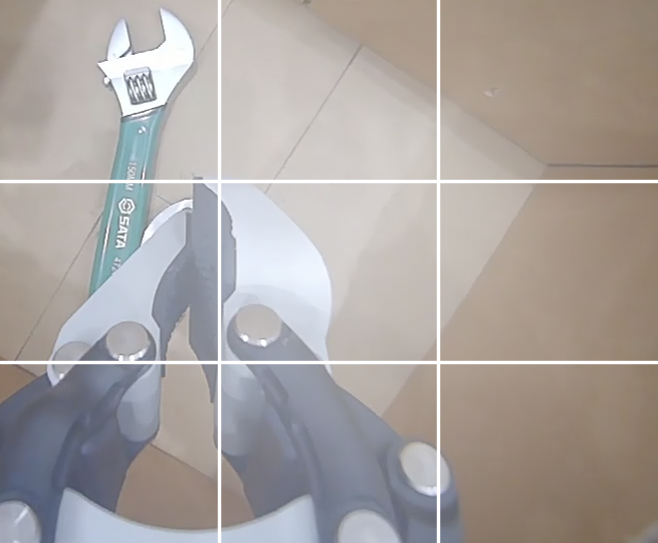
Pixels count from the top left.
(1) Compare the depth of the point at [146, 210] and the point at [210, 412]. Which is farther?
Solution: point at [210, 412]
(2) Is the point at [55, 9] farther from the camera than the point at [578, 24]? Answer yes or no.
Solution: Yes.
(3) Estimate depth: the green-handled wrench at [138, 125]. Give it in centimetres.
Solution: 19.7
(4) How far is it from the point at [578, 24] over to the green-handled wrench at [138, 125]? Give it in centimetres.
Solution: 16.4
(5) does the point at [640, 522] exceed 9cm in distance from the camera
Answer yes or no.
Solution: Yes.
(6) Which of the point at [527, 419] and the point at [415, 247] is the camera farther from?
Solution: point at [415, 247]
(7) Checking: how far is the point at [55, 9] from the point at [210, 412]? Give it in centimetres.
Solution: 20.9
